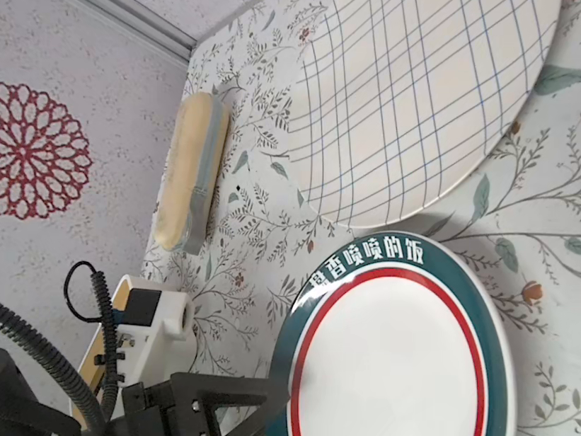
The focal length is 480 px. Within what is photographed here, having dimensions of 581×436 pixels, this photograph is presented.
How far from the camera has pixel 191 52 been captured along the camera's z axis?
838 millimetres

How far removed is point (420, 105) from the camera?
1.171 feet

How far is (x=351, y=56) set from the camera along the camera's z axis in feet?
1.46

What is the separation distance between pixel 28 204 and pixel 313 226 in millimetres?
466

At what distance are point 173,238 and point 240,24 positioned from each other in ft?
0.94

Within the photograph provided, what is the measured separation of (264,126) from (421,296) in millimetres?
308

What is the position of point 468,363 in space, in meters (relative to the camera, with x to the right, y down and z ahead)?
(0.102, 0.077, 0.254)

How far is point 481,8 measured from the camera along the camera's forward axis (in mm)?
335

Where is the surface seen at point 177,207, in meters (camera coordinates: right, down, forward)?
(-0.123, -0.008, 0.554)

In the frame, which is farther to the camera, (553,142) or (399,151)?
(399,151)

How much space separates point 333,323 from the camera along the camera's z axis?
1.149 feet

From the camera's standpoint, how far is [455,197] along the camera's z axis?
0.31m

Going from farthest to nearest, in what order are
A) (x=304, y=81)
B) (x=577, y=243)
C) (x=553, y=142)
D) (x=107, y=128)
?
(x=107, y=128)
(x=304, y=81)
(x=553, y=142)
(x=577, y=243)

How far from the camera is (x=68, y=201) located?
0.73 meters

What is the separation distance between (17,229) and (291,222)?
1.429 feet

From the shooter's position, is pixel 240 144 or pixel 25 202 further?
pixel 25 202

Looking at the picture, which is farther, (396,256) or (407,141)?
(407,141)

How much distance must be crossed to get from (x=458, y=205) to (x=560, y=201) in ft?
0.22

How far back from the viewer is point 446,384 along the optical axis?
0.878 ft

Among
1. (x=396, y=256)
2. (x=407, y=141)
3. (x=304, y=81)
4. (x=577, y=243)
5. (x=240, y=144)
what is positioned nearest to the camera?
(x=577, y=243)

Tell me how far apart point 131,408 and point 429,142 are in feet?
0.84

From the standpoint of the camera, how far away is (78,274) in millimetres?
719

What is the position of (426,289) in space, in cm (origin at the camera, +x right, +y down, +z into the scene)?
(8.6, 4.2, 28.7)
